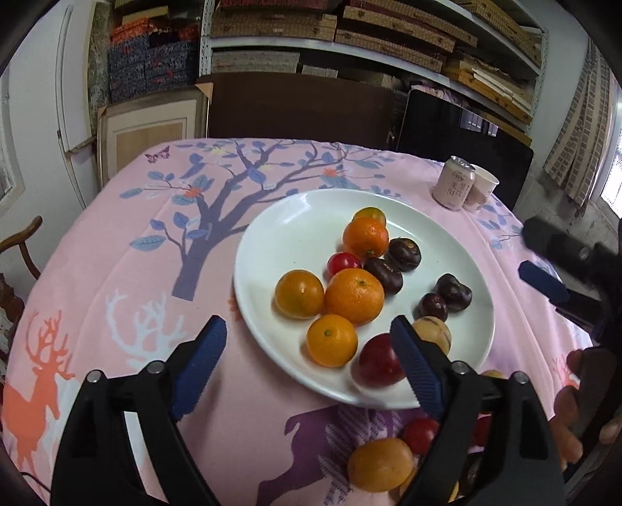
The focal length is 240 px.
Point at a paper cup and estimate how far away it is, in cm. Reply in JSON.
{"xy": [484, 183], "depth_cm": 34.4}
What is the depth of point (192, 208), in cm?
28.3
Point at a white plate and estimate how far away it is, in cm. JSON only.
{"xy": [299, 232], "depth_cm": 25.7}
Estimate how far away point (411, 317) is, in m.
0.203
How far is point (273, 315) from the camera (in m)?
0.185
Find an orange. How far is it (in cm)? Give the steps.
Location: (355, 296)
Edge pixels: (329, 282), (382, 308)
Apparent size = sqrt((382 - 329)^2 + (308 - 282)^2) = 59 px
True size: about 4.5 cm
Depth = focal length * true size / apparent size = 240 * 4.5 / 59 = 18.3 cm
